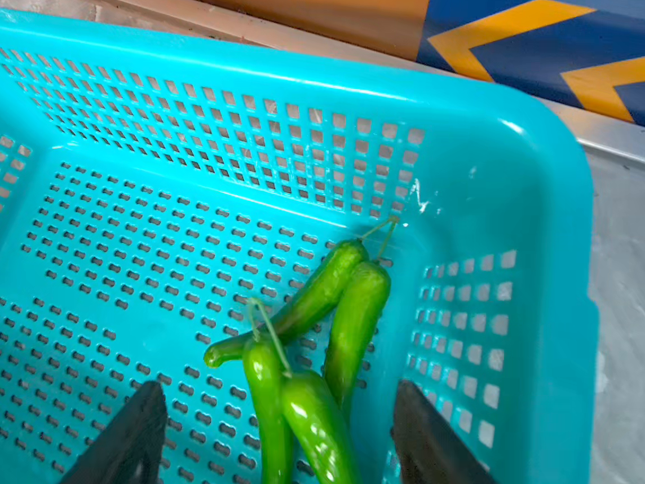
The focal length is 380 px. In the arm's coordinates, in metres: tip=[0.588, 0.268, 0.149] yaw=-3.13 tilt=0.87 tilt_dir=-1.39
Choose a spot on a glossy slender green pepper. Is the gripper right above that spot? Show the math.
Glossy slender green pepper: pixel (312, 412)
Where the gripper would land: (319, 378)
Error right in the image ≈ -0.003 m
Error up in the image ≈ -0.013 m
Image right, in the arm's axes = (cos(yaw), sin(yaw)) = (cos(-3.13), sin(-3.13)) = (-1.000, -0.012)
Image up, in the arm's axes = (-sin(yaw), cos(yaw)) = (0.012, -1.000)
Move = error right × image right + error up × image up = -0.003 × (-1.000, -0.012) + (-0.013) × (0.012, -1.000) = (0.003, 0.013) m
Goal = tip + move = (0.588, 0.268) + (0.003, 0.013) = (0.591, 0.281) m
Distance to move = √(0.003² + 0.013²) = 0.013 m
Lined up (within 0.02 m)? 0.013 < 0.02, so yes
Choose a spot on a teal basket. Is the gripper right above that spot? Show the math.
Teal basket: pixel (37, 210)
Where the gripper would land: (319, 378)
Error right in the image ≈ -0.210 m
Error up in the image ≈ 0.100 m
Image right, in the arm's axes = (cos(yaw), sin(yaw)) = (cos(-3.13), sin(-3.13)) = (-1.000, -0.012)
Image up, in the arm's axes = (-sin(yaw), cos(yaw)) = (0.012, -1.000)
Move = error right × image right + error up × image up = -0.210 × (-1.000, -0.012) + 0.100 × (0.012, -1.000) = (0.211, -0.097) m
Goal = tip + move = (0.588, 0.268) + (0.211, -0.097) = (0.799, 0.171) m
Distance to move = √(0.211² + (-0.097)²) = 0.232 m
Lined up (within 0.02 m)? 0.232 ≥ 0.02, so no
